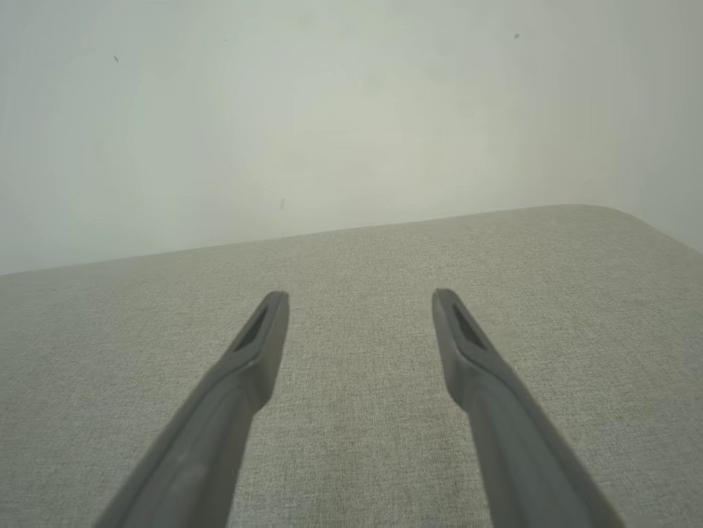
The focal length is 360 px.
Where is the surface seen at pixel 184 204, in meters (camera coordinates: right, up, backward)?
(-0.283, 0.100, -0.644)

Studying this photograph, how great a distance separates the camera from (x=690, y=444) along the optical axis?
0.531 feet

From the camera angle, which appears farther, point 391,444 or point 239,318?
point 239,318

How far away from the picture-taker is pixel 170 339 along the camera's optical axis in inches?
11.65

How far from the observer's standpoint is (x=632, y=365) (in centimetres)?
20.9

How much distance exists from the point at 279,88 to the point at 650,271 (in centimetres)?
52.6

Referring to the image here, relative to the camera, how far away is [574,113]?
54.7cm

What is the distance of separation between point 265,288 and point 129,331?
0.390 feet

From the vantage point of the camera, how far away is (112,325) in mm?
326

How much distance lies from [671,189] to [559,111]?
254 mm

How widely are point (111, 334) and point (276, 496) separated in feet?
0.731

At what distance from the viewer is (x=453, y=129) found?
0.569 m

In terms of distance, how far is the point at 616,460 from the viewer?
0.162 m

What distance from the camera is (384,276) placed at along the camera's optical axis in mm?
336

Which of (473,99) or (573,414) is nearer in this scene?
(573,414)

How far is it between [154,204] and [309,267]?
41.3cm

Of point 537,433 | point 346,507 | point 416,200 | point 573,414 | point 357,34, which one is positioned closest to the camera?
point 537,433

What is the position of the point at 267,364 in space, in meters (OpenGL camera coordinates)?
(-0.021, -0.025, -0.090)

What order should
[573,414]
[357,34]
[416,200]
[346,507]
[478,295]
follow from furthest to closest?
[416,200]
[357,34]
[478,295]
[573,414]
[346,507]

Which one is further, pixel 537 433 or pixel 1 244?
pixel 1 244

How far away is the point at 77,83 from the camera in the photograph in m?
0.573

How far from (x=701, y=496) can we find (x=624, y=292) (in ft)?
0.543

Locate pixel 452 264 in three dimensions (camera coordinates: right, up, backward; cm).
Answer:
(9.8, 0.0, -34.1)
